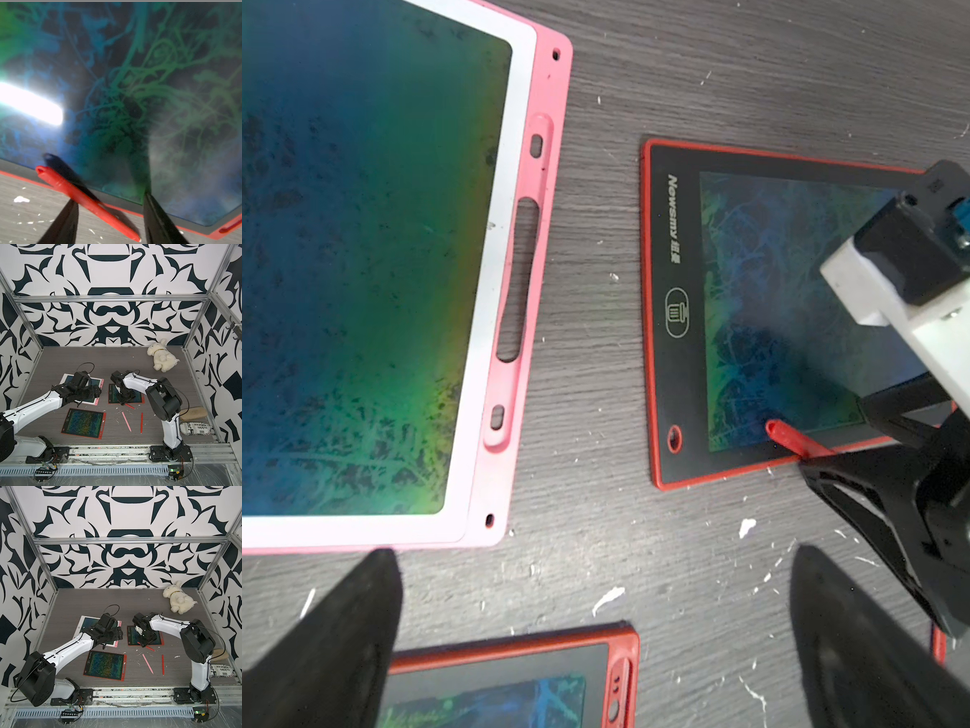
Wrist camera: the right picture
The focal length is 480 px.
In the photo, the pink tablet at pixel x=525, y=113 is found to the left of the gripper.
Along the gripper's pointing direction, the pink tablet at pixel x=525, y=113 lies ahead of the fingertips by 138 millimeters.
